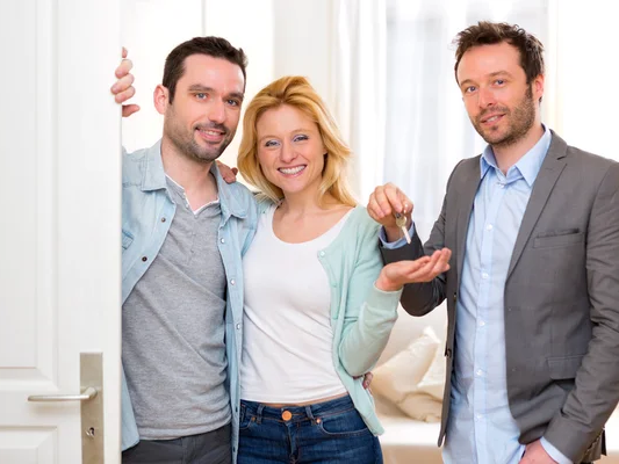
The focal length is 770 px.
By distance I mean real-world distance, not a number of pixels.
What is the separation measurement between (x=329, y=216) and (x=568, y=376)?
2.43 ft

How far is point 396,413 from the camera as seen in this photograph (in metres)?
3.50

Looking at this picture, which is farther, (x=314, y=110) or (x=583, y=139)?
(x=583, y=139)

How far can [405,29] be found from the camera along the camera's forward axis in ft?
14.8

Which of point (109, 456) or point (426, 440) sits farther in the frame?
point (426, 440)

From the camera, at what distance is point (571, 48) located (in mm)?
4390

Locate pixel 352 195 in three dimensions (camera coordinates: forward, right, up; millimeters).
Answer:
(2166, 120, 102)

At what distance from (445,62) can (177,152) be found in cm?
284

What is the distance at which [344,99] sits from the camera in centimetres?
449

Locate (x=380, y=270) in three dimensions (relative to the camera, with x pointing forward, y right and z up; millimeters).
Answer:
(1987, 182, -100)

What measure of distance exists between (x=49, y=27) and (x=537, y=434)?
137 cm

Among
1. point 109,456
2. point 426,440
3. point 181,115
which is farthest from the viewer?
point 426,440

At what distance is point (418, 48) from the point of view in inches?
178

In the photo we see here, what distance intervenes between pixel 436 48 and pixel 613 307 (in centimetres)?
315

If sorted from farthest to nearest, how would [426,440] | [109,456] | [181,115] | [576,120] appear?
[576,120] > [426,440] > [181,115] > [109,456]

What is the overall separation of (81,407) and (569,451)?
3.41 feet

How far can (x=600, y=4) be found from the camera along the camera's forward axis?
4.36 m

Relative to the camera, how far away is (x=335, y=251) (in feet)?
6.41

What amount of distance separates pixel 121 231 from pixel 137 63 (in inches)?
67.9

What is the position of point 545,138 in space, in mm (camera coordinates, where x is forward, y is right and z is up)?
(1786, 544, 216)

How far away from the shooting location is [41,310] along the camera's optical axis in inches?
67.0

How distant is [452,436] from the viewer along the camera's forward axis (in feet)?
6.09
